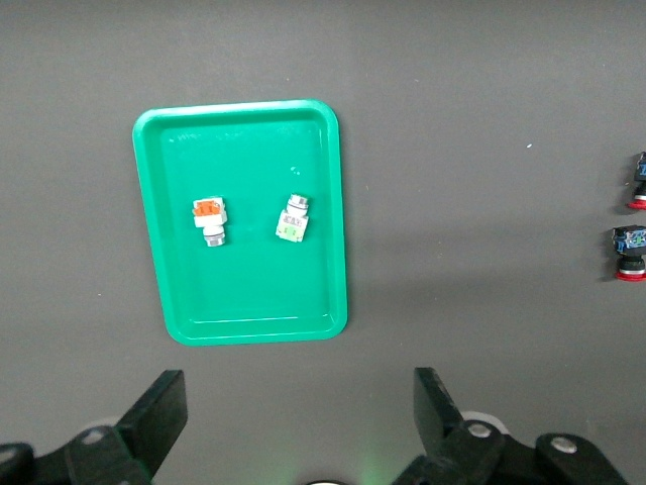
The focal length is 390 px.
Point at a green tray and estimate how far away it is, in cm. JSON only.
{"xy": [260, 287], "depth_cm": 58.0}
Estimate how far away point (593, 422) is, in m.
0.647
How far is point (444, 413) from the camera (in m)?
0.117
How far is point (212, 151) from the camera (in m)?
0.529
